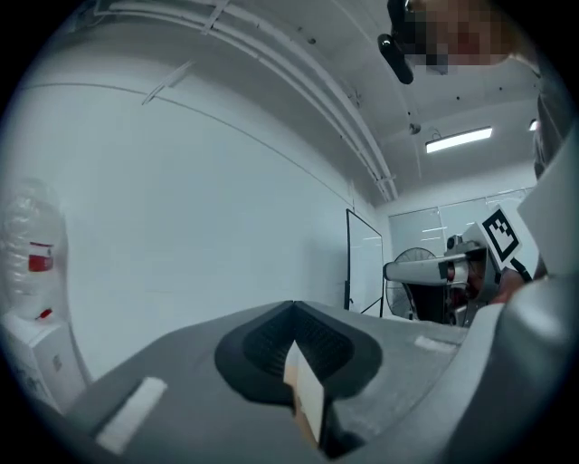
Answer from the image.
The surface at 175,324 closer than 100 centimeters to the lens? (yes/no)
yes

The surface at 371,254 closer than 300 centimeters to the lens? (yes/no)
yes

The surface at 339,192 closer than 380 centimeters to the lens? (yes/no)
yes

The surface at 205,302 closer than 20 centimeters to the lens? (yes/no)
no

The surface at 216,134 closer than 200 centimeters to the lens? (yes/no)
yes

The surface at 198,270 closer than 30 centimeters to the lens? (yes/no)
no

